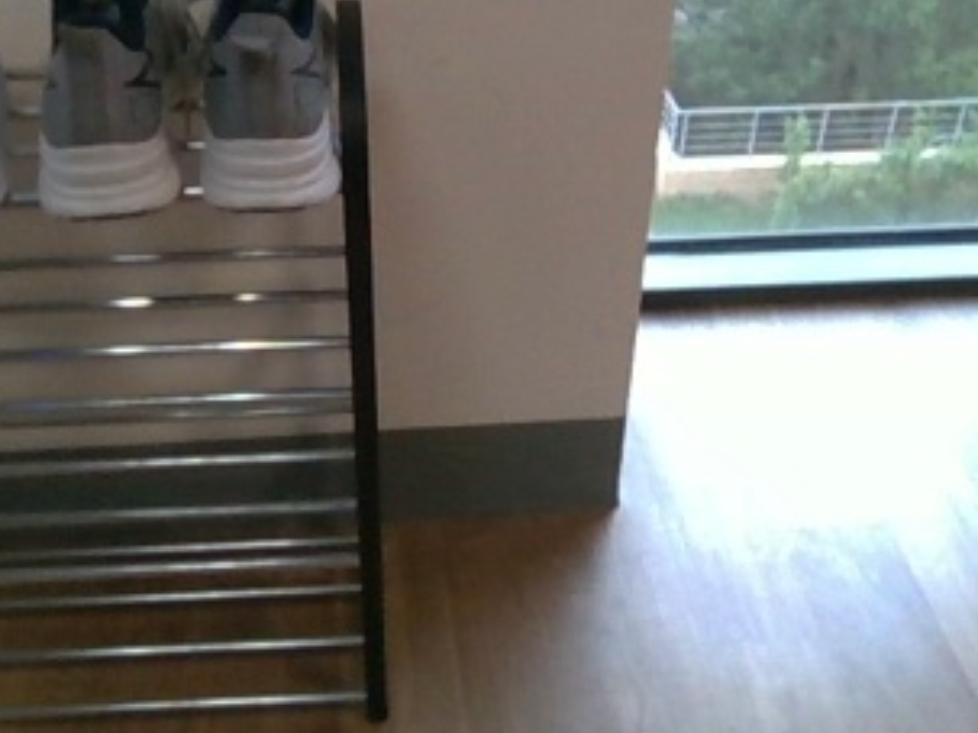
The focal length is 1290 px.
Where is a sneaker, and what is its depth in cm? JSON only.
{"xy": [269, 159], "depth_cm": 73.4}
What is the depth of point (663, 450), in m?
1.23
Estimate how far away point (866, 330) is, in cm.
139.8
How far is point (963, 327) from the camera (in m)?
1.41
